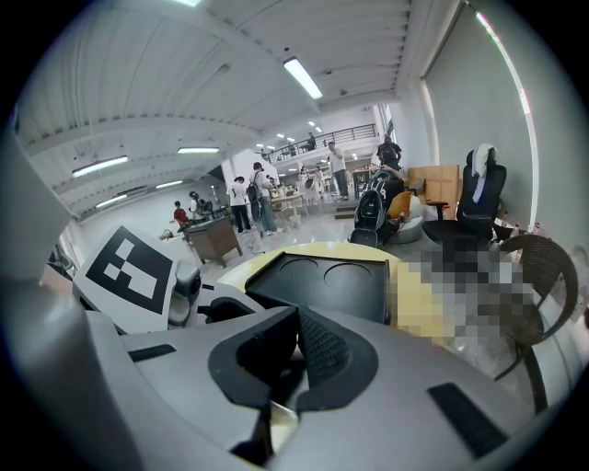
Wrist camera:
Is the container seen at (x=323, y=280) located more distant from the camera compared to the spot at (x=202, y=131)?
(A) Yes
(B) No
B
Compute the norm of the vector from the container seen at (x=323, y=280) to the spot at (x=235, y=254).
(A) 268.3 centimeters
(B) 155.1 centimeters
A
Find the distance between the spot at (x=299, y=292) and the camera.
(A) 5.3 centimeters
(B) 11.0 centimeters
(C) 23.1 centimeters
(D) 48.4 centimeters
C
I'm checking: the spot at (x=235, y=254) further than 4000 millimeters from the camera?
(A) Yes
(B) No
B
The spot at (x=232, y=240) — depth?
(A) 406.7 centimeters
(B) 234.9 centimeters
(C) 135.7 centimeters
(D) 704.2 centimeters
B
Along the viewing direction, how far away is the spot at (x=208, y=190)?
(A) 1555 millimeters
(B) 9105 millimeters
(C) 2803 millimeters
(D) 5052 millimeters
D
